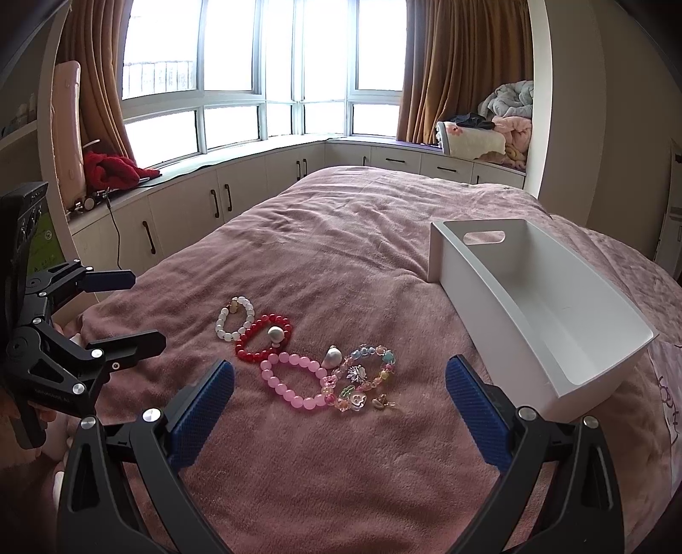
sensor-to-empty white bin at (541,315) distance	30 centimeters
point (271,494) z-depth	15 centimeters
point (154,339) or point (186,107) nearer camera	point (154,339)
distant one of point (357,503), point (437,357)	point (437,357)
